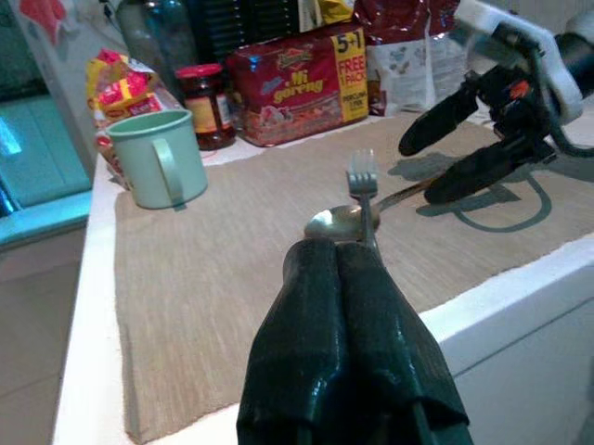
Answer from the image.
What's the distance to pixel x=104, y=373 from the camera position in inches?
I'd say 7.8 inches.
Tell me how far into the scene pixel x=182, y=103 sits, measured from the camera. (Unit: inches)
Around 20.4 inches.
What's the camera depth reading for pixel x=355, y=283 in inches?
I'd say 2.9 inches.
Tell me how far into the scene pixel x=118, y=262 sits, measured from the camera. (Unit: inches)
I'd say 11.6 inches.
How far is pixel x=200, y=63 from where the picture was taken in inches?
Depth: 21.3 inches.
